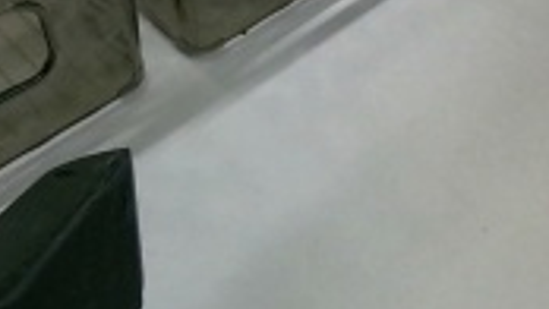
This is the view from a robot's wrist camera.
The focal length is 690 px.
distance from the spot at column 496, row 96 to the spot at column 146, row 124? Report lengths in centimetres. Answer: Approximately 13.2 cm
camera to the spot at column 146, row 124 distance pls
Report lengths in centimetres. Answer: Approximately 24.4 cm
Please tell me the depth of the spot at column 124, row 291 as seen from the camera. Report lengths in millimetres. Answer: Approximately 94 mm
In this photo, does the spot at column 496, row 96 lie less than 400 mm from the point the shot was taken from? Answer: Yes
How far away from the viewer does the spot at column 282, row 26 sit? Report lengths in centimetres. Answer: Approximately 27.3 cm
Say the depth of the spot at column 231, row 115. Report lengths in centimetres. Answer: Approximately 24.8 cm
